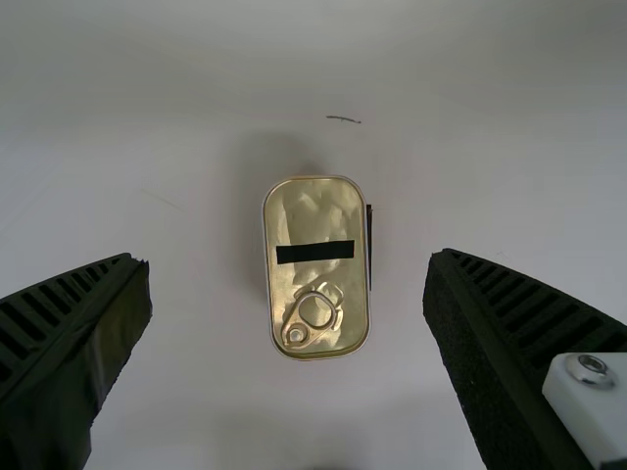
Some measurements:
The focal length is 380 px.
What's the length of the vector from the spot at 104,193 to the spot at 116,143?
[A] 31 mm
[B] 47 mm
Answer: [A] 31 mm
Camera distance of the spot at 104,193?
[A] 337 mm
[B] 233 mm
Answer: [B] 233 mm
Determine the distance from the spot at 169,168 to the spot at 335,425.
[A] 204 mm
[B] 101 mm
Answer: [A] 204 mm
what's the real distance the spot at 168,318 to the spot at 259,151
[A] 121 mm
[B] 261 mm
Answer: [A] 121 mm
Compute the depth of the spot at 259,151 in camera coordinates.
[A] 688 mm
[B] 145 mm
[C] 243 mm
[D] 409 mm
Answer: [C] 243 mm
depth of the spot at 169,168
[A] 1081 mm
[B] 2308 mm
[C] 237 mm
[D] 506 mm
Answer: [C] 237 mm
